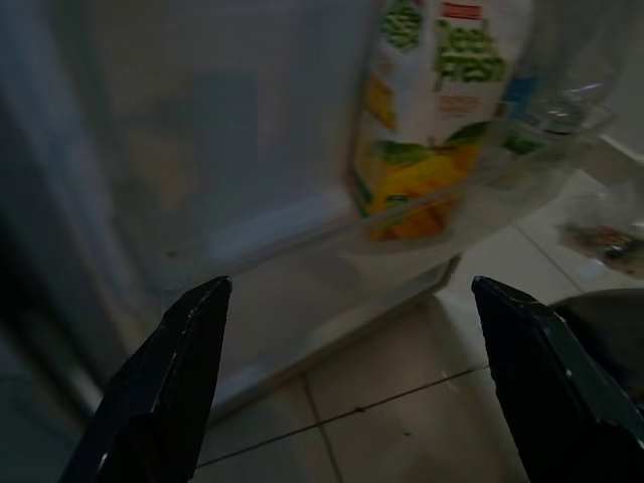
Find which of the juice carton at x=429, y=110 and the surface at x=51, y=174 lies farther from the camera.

The juice carton at x=429, y=110 is further away.

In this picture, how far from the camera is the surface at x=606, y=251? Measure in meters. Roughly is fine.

Close to 0.85m.

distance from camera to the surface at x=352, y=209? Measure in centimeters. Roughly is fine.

34cm from the camera.

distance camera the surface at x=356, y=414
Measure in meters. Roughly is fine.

Somewhere near 0.62m.

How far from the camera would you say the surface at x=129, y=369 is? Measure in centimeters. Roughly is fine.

7cm or so.

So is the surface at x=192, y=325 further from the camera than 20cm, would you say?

No.

